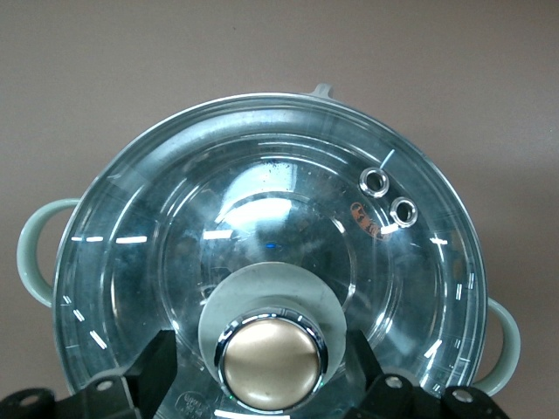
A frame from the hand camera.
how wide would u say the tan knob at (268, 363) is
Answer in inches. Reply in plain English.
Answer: Probably around 1.5 in.
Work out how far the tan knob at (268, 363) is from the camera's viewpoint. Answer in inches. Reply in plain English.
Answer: Close to 5.1 in.
